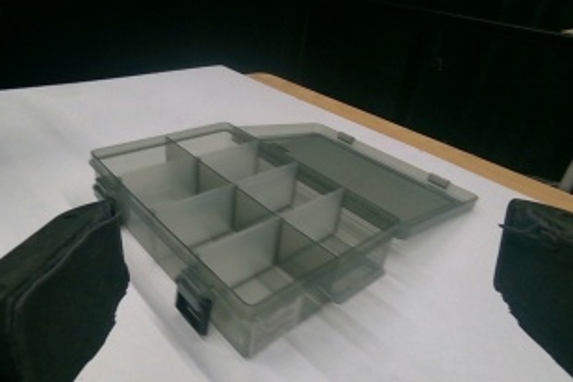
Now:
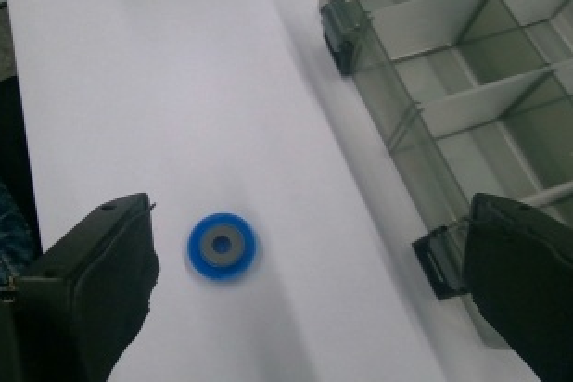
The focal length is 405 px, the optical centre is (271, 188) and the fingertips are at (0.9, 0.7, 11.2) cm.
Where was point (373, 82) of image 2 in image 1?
[144, 230]
